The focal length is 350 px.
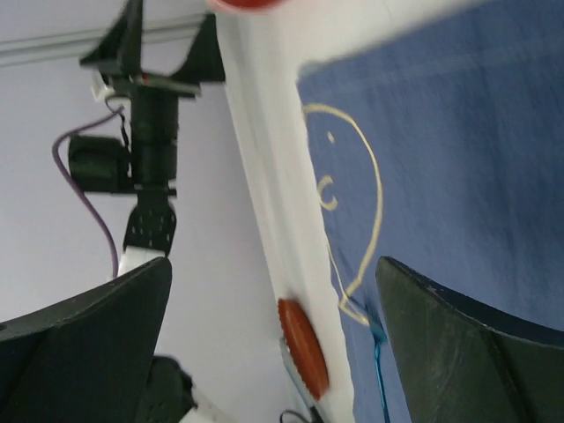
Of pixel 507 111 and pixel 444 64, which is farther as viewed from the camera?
pixel 444 64

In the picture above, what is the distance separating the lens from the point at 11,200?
61.4cm

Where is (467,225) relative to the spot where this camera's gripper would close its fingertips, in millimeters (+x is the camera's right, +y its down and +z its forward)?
(91, -15, 13)

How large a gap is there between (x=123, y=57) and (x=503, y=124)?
1.119ft

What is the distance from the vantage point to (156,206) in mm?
416

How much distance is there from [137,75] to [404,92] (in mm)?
296

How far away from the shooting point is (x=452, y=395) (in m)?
0.086

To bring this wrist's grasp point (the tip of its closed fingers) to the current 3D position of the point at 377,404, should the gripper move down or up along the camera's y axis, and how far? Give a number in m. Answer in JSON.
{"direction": "down", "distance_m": 0.172}

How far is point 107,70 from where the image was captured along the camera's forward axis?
14.17 inches

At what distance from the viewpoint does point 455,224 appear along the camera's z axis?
0.554ft

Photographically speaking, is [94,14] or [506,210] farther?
[94,14]

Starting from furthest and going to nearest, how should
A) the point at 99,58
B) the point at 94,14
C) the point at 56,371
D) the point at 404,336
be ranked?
the point at 94,14 → the point at 99,58 → the point at 404,336 → the point at 56,371

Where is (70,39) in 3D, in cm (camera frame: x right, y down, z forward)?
(-34.6, -28.7, 55.7)

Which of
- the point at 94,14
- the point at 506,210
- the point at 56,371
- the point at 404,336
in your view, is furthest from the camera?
the point at 94,14

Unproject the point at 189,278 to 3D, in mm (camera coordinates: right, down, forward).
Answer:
(-202, 139, 758)

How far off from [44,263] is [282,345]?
0.552 metres

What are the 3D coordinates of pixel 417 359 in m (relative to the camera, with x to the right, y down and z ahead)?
(0.043, 0.046, 0.108)

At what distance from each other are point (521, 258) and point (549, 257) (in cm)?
1.2

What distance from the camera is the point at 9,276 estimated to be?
2.112 ft

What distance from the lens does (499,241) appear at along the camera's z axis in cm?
14.7

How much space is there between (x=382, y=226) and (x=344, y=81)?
0.101 meters

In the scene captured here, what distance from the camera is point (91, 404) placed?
8.6 centimetres

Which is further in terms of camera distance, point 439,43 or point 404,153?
point 404,153

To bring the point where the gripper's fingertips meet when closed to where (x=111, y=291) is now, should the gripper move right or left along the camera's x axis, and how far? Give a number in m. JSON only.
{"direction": "left", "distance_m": 0.047}

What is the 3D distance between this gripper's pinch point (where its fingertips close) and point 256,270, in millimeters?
666

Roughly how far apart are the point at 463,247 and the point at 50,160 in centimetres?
68.8

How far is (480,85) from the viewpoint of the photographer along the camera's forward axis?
0.437ft
